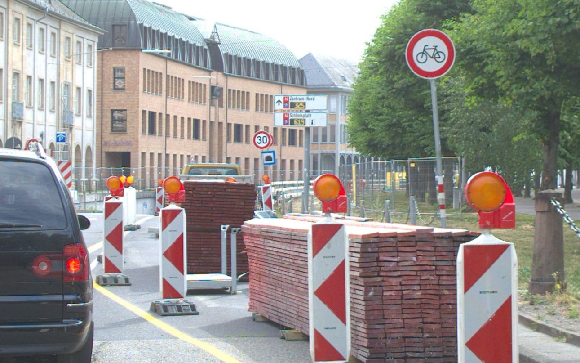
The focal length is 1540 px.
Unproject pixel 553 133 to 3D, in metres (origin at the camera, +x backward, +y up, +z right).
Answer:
(-42.70, 1.33, 7.28)

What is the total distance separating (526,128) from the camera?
1924 inches

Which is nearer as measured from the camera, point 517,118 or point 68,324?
point 68,324

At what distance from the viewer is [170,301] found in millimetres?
17382

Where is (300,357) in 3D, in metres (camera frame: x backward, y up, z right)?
(-12.98, -1.47, 0.09)

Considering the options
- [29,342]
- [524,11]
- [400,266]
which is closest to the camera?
[29,342]

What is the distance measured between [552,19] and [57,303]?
64.9 ft

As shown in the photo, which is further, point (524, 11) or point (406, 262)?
point (524, 11)

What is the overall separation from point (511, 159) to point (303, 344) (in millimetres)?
35979

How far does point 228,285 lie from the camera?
19892mm

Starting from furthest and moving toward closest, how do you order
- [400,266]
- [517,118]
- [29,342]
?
[517,118] > [400,266] > [29,342]

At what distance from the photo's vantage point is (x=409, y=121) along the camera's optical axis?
229 feet

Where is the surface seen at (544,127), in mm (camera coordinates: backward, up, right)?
(-42421, 1457, 6983)

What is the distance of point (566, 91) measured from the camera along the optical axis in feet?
116

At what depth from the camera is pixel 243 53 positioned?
1737 centimetres

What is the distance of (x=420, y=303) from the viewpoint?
39.2 feet

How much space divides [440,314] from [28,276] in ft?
11.8

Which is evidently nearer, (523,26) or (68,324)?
(68,324)

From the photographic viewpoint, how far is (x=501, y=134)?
162 ft

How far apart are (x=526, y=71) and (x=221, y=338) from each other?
22438mm

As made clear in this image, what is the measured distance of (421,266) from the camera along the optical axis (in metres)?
12.0

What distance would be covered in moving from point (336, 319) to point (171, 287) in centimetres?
623

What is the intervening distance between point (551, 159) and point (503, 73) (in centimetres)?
803
